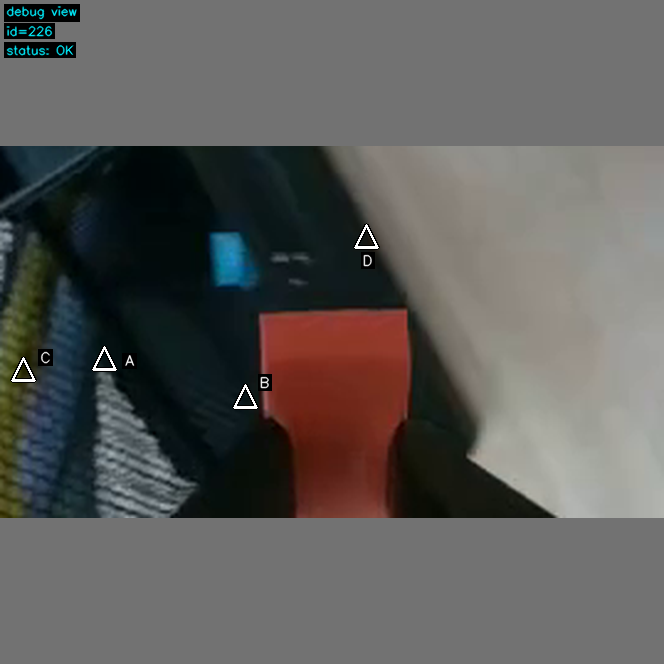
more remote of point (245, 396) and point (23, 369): point (245, 396)
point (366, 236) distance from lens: 17.7 cm
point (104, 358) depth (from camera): 18.0 cm
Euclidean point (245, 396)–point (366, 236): 5.3 cm
